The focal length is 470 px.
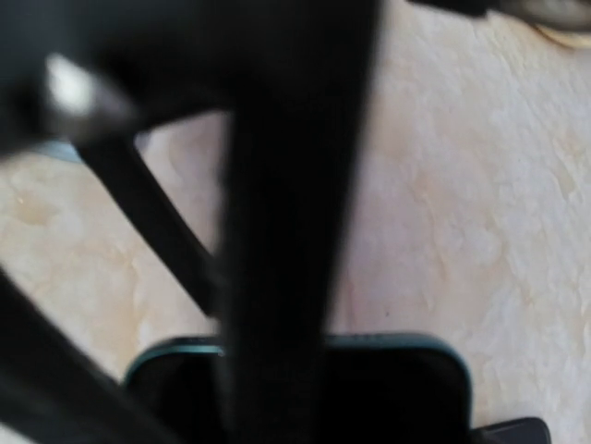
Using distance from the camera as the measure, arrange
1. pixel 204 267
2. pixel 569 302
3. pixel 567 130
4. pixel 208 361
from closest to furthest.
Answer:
pixel 208 361, pixel 204 267, pixel 569 302, pixel 567 130

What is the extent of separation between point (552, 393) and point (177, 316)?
0.24 meters

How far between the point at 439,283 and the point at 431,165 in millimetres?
77

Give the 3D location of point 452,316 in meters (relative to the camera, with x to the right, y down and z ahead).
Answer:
(0.093, 0.054, 0.261)

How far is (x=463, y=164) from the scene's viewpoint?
30.4 centimetres

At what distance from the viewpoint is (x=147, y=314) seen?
7.80 inches

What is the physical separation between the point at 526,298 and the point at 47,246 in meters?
0.28

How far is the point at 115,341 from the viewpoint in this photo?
7.45 inches

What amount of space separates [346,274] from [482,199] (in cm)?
12.2

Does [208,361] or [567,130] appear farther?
[567,130]

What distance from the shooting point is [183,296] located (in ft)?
0.68

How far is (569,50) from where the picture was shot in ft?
1.41

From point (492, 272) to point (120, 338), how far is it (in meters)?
0.22

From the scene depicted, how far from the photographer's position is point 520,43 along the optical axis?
0.39 m

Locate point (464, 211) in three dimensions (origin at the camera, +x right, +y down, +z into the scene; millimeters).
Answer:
(111, -7, 291)

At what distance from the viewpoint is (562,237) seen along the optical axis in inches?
12.80

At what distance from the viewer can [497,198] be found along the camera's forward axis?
308 millimetres

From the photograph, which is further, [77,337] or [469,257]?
[469,257]

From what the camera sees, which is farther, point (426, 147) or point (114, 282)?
point (426, 147)

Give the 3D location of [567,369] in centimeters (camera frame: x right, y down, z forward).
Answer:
(18.8, 10.0, 28.6)

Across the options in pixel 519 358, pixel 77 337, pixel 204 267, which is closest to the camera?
pixel 204 267

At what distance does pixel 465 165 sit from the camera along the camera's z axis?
0.30 meters

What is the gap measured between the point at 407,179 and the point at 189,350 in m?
0.22
